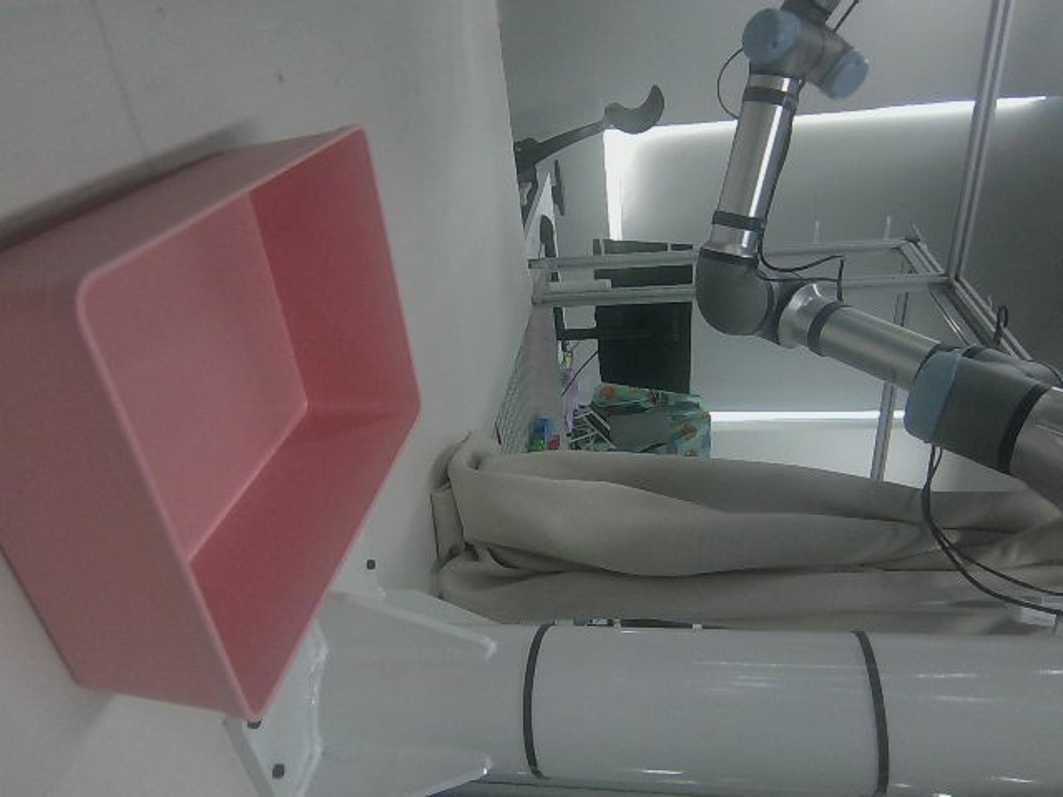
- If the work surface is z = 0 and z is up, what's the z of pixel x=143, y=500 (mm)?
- 96 millimeters.
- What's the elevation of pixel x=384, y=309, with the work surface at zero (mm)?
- 88 millimeters.
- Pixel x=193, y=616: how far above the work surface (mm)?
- 96 millimeters.
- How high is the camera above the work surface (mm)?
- 309 millimeters.
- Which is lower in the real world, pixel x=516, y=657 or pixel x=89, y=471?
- Pixel x=89, y=471.
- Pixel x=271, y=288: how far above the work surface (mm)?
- 0 millimeters.
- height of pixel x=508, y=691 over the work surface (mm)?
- 178 millimeters.
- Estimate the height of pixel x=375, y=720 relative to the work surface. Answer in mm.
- 69 millimeters.
